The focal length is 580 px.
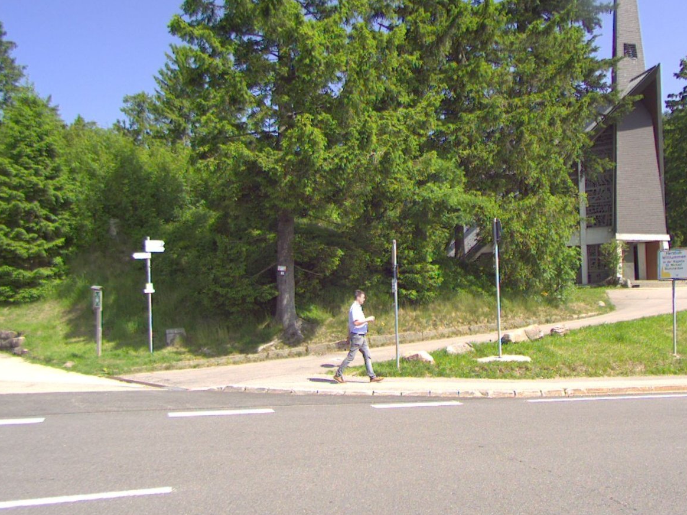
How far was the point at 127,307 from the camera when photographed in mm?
20618

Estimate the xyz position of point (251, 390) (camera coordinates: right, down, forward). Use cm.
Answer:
(-163, 229, 1033)

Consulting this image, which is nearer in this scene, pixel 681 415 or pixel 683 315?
pixel 681 415

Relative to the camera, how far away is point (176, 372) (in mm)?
14149

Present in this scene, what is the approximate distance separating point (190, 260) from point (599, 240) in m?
25.8

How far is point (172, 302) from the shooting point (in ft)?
66.9

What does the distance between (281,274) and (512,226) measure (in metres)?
8.46

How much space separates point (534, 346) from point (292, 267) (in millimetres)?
7984

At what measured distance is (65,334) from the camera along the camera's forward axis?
19.6 metres

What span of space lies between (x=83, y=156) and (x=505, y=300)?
1874 centimetres

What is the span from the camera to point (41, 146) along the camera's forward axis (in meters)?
24.9

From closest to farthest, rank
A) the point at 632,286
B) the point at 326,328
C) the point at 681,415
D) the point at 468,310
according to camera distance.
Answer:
1. the point at 681,415
2. the point at 326,328
3. the point at 468,310
4. the point at 632,286

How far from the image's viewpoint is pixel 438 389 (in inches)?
393

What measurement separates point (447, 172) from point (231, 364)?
8898 mm

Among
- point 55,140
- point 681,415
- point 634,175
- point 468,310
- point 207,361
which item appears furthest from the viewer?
point 634,175

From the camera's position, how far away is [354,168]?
52.1ft

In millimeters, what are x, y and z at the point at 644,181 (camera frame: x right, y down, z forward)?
(19314, -4693, 36948)

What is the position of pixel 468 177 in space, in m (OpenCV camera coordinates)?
(4.68, -2.87, 21.78)

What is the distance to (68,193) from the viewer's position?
2468 centimetres

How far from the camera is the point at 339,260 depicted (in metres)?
18.5

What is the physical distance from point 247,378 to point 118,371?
493cm

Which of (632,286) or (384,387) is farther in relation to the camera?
(632,286)

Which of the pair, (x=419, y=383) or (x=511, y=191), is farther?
(x=511, y=191)
